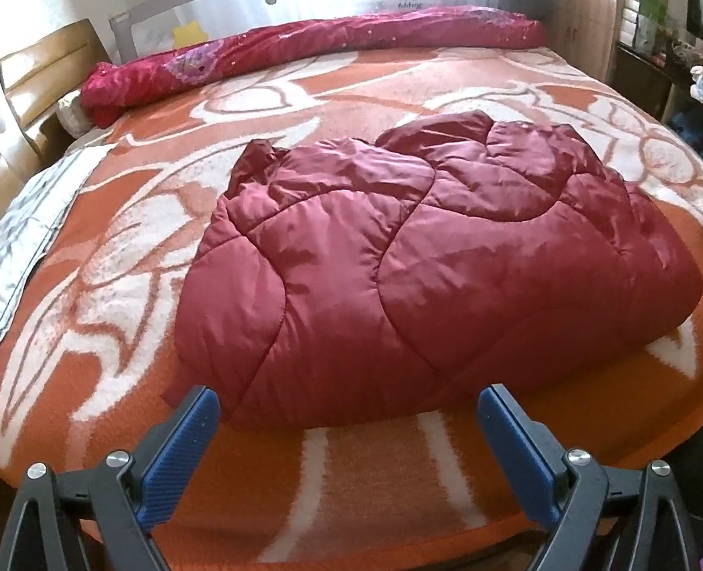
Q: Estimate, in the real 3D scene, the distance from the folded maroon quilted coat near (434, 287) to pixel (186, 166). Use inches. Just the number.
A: 22.0
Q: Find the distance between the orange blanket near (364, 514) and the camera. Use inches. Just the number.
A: 8.6
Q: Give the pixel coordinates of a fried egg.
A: Fried egg not found.
